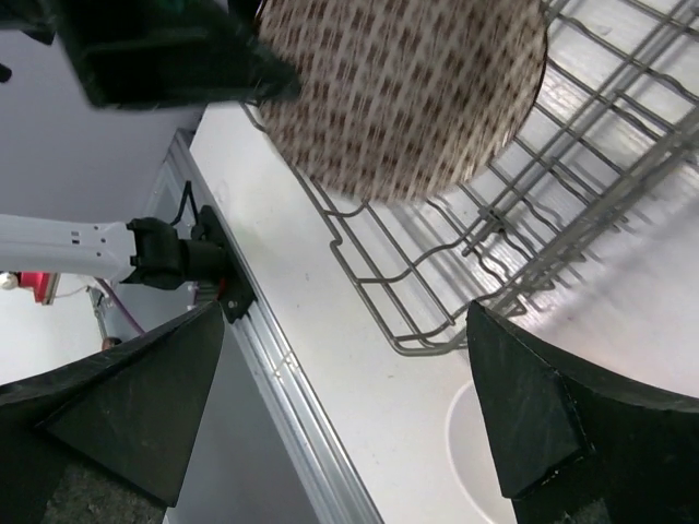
> Say the depth of the patterned bowl at <404, 88>.
1) 32.8 cm
2) 19.8 cm
2) 19.8 cm
> Estimate how far the patterned bowl at <404, 88> lies from the surface at <450, 275> in the physical scene.
1) 22.4 cm
2) 46.8 cm
3) 10.7 cm
1) 22.4 cm
> In this image, is the surface at <450, 275> over 50 cm away from the camera?
1) Yes
2) No
2) No
> Of the surface at <236, 251> and the surface at <376, 500>, which has the smaller depth?
1) the surface at <376, 500>
2) the surface at <236, 251>
1) the surface at <376, 500>
> Not the pixel distance, the real one: how far is the surface at <450, 254> from the surface at <175, 471>?
1) 31.6 cm
2) 65.5 cm
3) 7.3 cm
4) 15.2 cm
1) 31.6 cm
> is the surface at <450, 254> further away than 24 cm from cam
1) Yes
2) No
1) Yes
